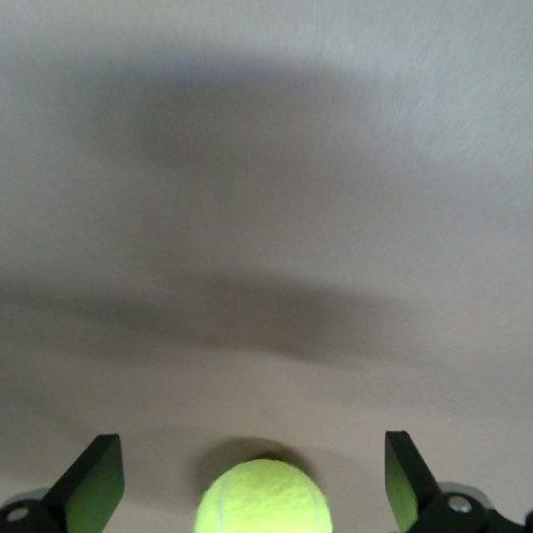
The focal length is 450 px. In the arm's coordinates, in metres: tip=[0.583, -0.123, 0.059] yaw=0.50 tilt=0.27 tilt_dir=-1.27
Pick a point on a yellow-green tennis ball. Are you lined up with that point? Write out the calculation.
Yellow-green tennis ball: at (264, 508)
Going straight down, the gripper lands at: (267, 354)
Gap right in the picture ≈ -0.001 m
Gap up in the picture ≈ -0.062 m
Picture right, in the arm's axes = (cos(yaw), sin(yaw)) = (cos(0.50), sin(0.50)) = (0.878, 0.479)
Picture up, in the arm's axes = (-sin(yaw), cos(yaw)) = (-0.479, 0.878)
Move = gap right · picture right + gap up · picture up = -0.001 · (0.878, 0.479) + (-0.062) · (-0.479, 0.878) = (0.029, -0.055) m
Goal = tip + move = (0.583, -0.123) + (0.029, -0.055) = (0.612, -0.178) m
Distance to move = √(0.029² + (-0.055)²) = 0.062 m
Lined up (within 0.02 m)? 0.062 ≥ 0.02, so no
